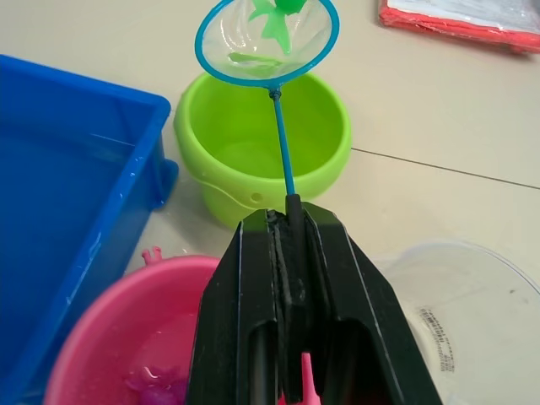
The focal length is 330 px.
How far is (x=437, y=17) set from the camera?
419mm

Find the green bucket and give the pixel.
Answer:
(263, 146)

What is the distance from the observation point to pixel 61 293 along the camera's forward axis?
0.147 metres

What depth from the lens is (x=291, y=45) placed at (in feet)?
0.567

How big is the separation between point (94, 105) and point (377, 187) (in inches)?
9.28

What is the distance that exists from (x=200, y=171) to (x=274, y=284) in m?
0.141

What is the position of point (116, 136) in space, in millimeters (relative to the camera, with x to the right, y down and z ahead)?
(-113, -47, 242)

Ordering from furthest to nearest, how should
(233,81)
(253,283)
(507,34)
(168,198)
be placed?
1. (507,34)
2. (168,198)
3. (233,81)
4. (253,283)

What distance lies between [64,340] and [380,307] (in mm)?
150

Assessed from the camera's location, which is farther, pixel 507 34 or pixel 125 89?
pixel 507 34

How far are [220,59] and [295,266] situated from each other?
5.59 inches

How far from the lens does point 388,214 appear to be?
11.21 inches

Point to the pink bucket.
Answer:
(139, 338)

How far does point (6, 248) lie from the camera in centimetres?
21.6

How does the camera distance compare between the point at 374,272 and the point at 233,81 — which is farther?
the point at 233,81

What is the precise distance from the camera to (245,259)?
0.065 m

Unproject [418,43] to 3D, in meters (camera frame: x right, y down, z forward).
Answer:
(0.194, -0.206, 0.429)

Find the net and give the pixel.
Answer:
(267, 40)

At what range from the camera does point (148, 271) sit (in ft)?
0.538

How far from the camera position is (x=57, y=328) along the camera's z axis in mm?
140
